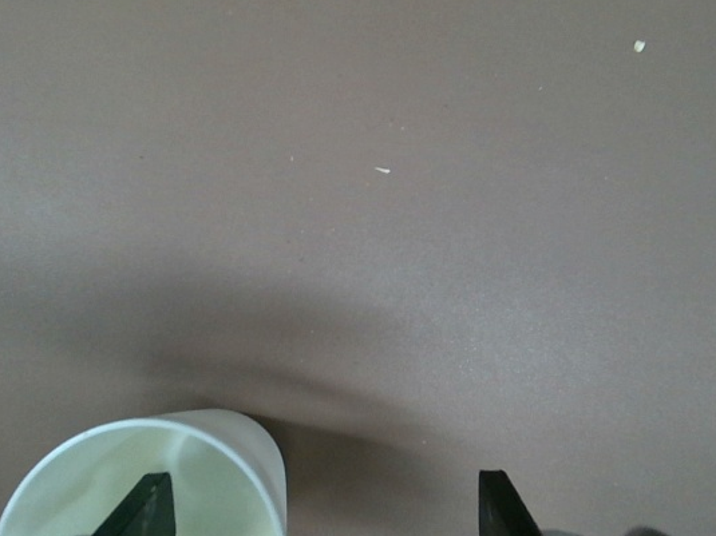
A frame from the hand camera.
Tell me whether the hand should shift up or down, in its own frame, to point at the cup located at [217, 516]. down
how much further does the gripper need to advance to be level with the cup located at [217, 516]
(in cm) 4.3 cm
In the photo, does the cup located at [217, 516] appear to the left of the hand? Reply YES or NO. YES
